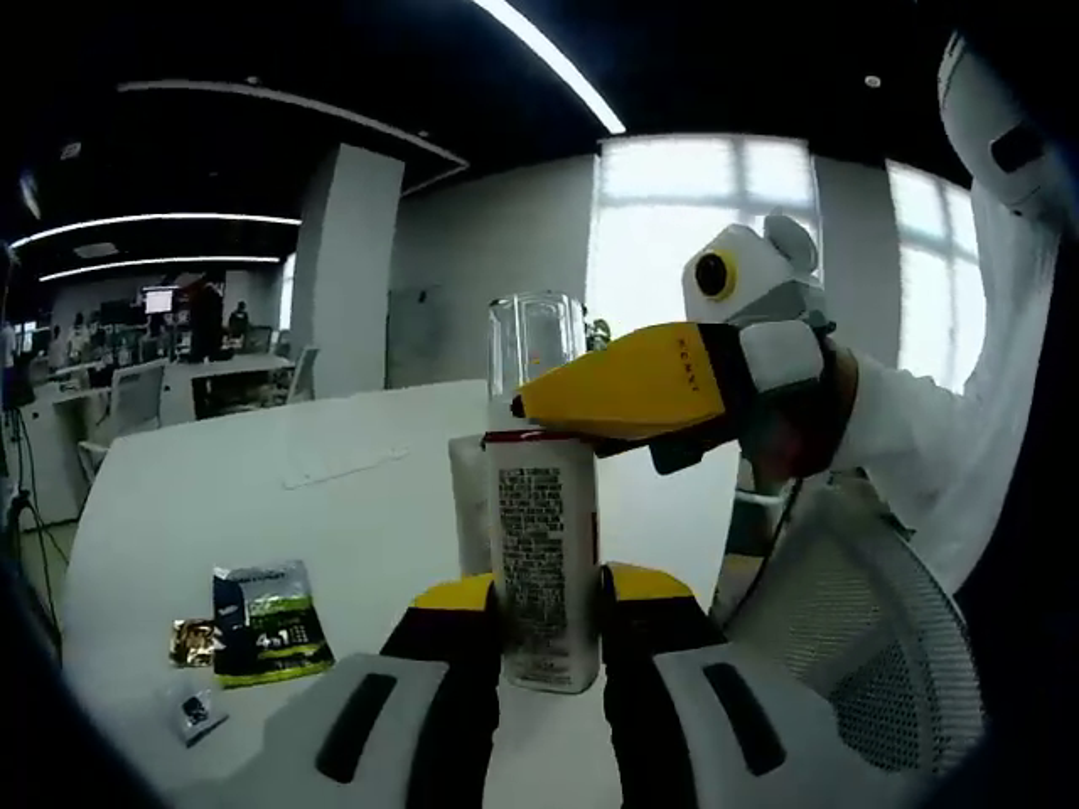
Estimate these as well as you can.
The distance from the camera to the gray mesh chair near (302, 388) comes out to 173.3 cm.
